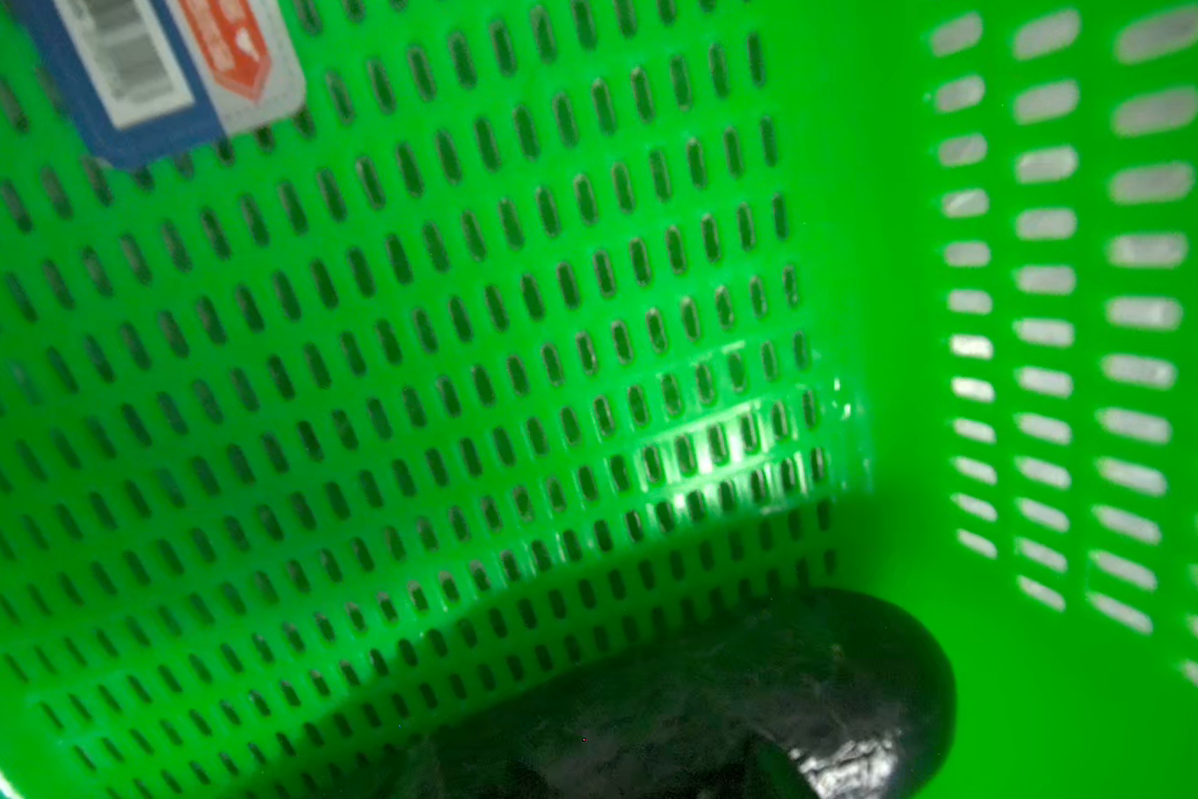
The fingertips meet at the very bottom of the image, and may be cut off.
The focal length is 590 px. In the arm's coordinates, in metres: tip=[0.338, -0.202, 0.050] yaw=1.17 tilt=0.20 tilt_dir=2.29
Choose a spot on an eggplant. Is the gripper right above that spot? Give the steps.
Eggplant: pixel (592, 775)
Where the gripper would land: (587, 623)
Gap right in the image ≈ -0.001 m
Gap up in the image ≈ -0.017 m
Image right, in the arm's axes = (cos(yaw), sin(yaw)) = (cos(1.17), sin(1.17)) = (0.390, 0.921)
Image up, in the arm's axes = (-sin(yaw), cos(yaw)) = (-0.921, 0.390)
Move = gap right × image right + gap up × image up = -0.001 × (0.390, 0.921) + (-0.017) × (-0.921, 0.390) = (0.015, -0.008) m
New position = tip + move = (0.338, -0.202) + (0.015, -0.008) = (0.353, -0.210) m
Length of the move = √(0.015² + (-0.008)²) = 0.017 m
Lined up (within 0.02 m)? 0.017 < 0.02, so yes
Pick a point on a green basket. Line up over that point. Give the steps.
Green basket: pixel (926, 262)
Where the gripper would land: (587, 623)
Gap right in the image ≈ 0.065 m
Gap up in the image ≈ 0.074 m
Image right, in the arm's axes = (cos(yaw), sin(yaw)) = (cos(1.17), sin(1.17)) = (0.390, 0.921)
Image up, in the arm's axes = (-sin(yaw), cos(yaw)) = (-0.921, 0.390)
Move = gap right × image right + gap up × image up = 0.065 × (0.390, 0.921) + 0.074 × (-0.921, 0.390) = (-0.043, 0.089) m
New position = tip + move = (0.338, -0.202) + (-0.043, 0.089) = (0.295, -0.113) m
Length of the move = √((-0.043)² + 0.089²) = 0.099 m
Lined up already (within 0.02 m)? 0.099 ≥ 0.02, so no
